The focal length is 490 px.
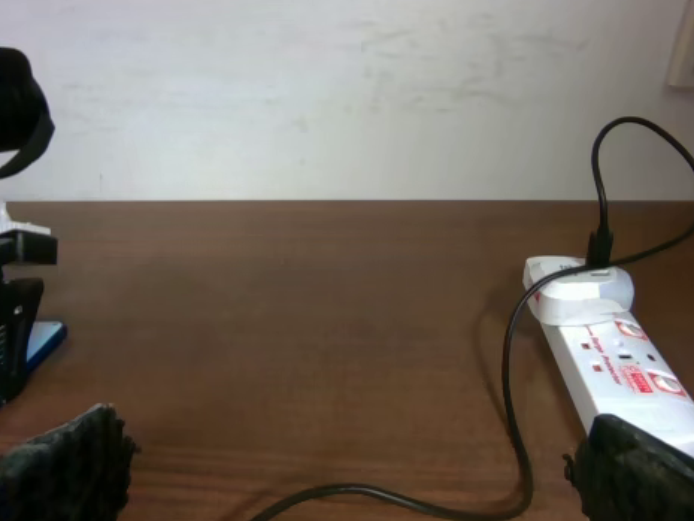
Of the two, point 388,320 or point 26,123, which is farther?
point 388,320

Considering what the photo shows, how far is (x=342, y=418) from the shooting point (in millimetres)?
316

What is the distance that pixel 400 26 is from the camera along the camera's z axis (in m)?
0.524

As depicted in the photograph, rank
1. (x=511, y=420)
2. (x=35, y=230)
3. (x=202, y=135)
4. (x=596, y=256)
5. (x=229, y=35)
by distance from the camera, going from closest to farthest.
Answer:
(x=511, y=420) → (x=596, y=256) → (x=35, y=230) → (x=229, y=35) → (x=202, y=135)

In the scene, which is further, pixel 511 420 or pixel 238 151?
pixel 238 151

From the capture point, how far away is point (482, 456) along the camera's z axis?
288 millimetres

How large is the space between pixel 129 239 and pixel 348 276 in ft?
0.860

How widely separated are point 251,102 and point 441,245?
0.280m

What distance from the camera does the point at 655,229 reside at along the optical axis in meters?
0.539

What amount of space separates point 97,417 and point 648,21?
0.627 m

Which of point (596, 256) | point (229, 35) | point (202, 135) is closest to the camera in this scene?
point (596, 256)

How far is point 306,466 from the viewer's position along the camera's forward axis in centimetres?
28.5

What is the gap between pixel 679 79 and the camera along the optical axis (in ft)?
1.727

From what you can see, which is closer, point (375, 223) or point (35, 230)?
point (35, 230)

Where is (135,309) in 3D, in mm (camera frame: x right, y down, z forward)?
(-187, 43, 431)

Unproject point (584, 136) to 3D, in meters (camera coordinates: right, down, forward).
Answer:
(0.285, -0.149, 0.572)

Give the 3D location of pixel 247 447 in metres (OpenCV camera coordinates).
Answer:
(-0.061, 0.114, 0.298)

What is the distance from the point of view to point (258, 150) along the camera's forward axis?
0.604m

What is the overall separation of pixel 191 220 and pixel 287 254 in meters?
0.152

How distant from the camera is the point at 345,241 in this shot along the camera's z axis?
1.743 feet

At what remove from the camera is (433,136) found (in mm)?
582

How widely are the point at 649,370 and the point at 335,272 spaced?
27.3cm

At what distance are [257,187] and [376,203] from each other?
15.6 cm
